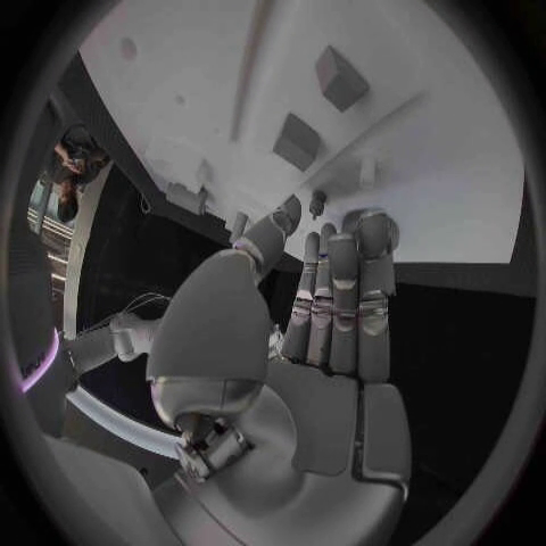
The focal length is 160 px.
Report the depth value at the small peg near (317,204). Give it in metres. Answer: 0.129 metres.
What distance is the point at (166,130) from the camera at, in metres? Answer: 0.101 metres.
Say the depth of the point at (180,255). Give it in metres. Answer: 0.659 metres.
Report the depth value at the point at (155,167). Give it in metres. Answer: 0.135 metres.
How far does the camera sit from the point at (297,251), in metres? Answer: 0.331 metres.
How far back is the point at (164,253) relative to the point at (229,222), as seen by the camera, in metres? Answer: 0.317 metres.
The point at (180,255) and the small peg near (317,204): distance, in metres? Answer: 0.727 metres.
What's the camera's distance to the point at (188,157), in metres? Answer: 0.128 metres.
